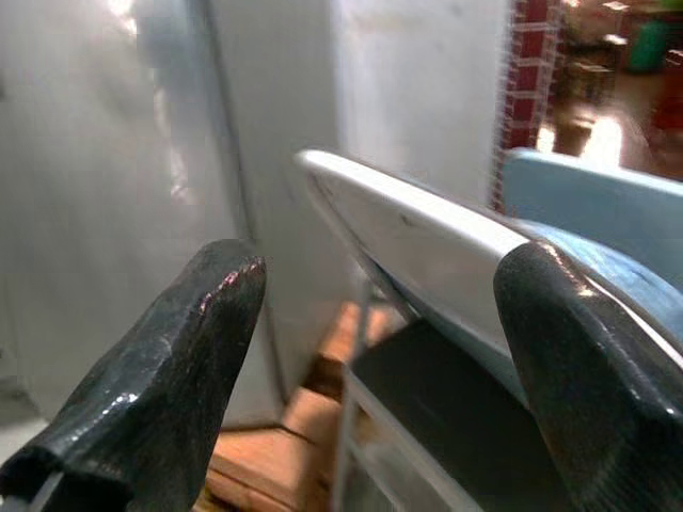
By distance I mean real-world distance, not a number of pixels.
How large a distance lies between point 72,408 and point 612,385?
0.243 feet

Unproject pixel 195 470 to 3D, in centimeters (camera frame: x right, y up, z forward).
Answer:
(-2.3, -3.5, 6.8)

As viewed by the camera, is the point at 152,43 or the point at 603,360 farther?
the point at 152,43

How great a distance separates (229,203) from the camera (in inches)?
20.98

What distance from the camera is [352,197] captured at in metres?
0.336

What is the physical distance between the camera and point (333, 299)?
90.7cm

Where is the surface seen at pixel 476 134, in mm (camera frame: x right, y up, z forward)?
(246, 213, 780)

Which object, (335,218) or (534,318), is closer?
(534,318)

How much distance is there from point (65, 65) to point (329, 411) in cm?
65.6

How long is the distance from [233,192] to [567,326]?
0.498 m

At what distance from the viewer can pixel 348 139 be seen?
2.854 ft

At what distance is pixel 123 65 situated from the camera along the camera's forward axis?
457mm

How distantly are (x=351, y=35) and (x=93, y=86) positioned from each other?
47.1 centimetres

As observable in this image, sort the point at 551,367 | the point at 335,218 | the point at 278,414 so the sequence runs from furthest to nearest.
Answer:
1. the point at 278,414
2. the point at 335,218
3. the point at 551,367

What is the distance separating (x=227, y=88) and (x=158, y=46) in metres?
0.081

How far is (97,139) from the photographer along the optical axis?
50.3cm

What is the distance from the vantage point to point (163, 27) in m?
0.432

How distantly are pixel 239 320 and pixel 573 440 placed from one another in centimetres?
6.2

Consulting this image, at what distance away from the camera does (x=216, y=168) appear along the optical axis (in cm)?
50.7

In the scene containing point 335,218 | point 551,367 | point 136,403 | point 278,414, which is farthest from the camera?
point 278,414

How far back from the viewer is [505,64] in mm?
701

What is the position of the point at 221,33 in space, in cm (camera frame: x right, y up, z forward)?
(-13.2, 24.0, 46.9)

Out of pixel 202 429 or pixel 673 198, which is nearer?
pixel 202 429
